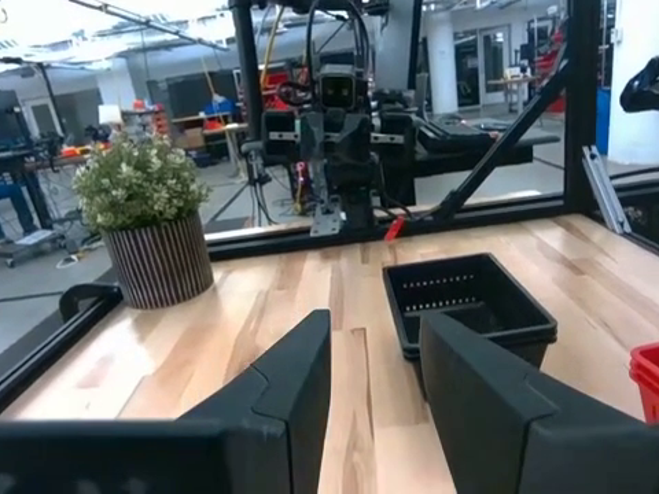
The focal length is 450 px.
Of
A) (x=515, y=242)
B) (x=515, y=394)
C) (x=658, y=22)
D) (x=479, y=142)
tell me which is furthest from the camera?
(x=658, y=22)

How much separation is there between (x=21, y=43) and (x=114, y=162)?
4593 millimetres

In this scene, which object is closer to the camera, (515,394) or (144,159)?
(515,394)

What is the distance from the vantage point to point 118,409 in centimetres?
38.6

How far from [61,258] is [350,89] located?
3.475 meters

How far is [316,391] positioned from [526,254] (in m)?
0.482

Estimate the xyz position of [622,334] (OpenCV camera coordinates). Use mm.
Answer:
(241, 72, 358)

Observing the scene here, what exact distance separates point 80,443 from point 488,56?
4.184 metres

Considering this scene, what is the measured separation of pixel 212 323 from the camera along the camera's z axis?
0.488 metres

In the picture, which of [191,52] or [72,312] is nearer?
[72,312]

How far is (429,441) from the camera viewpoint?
0.989 ft

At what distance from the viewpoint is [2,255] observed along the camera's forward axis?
3478mm

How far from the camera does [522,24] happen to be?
11.873 feet

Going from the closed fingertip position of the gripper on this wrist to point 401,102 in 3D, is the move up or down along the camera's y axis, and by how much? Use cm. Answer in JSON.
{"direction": "up", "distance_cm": 21.2}

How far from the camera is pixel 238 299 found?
52.6cm

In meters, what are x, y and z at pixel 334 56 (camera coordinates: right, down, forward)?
(0.006, -0.236, 0.552)

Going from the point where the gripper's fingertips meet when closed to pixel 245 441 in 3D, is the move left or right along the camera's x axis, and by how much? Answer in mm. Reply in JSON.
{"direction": "left", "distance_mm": 19}

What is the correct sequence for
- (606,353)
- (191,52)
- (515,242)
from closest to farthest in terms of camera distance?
1. (606,353)
2. (515,242)
3. (191,52)

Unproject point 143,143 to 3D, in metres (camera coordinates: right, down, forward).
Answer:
(-0.232, -0.130, 0.558)

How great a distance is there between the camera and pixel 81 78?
13.425 ft

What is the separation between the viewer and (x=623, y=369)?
1.063 ft

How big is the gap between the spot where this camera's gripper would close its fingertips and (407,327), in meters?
0.318

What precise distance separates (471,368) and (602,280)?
431 mm

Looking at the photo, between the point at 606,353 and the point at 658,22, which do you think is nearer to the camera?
the point at 606,353

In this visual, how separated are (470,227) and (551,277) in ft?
0.544

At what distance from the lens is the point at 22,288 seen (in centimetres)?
293.0

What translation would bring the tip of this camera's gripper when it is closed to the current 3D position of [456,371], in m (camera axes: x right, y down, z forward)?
(0.011, 0.003, -0.029)
